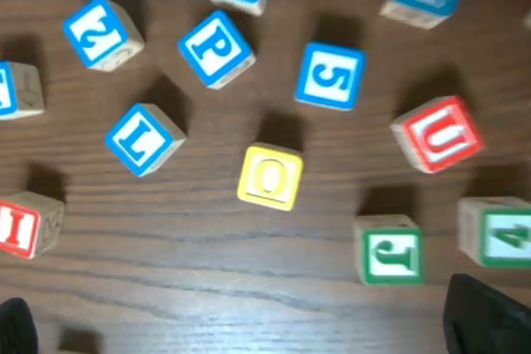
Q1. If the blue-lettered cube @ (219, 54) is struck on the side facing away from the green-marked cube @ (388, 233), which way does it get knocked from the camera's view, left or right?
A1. right

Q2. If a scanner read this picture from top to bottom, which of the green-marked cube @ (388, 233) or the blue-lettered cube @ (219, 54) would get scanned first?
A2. the blue-lettered cube

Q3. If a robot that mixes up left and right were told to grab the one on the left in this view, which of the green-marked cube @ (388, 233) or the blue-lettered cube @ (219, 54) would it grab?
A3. the green-marked cube

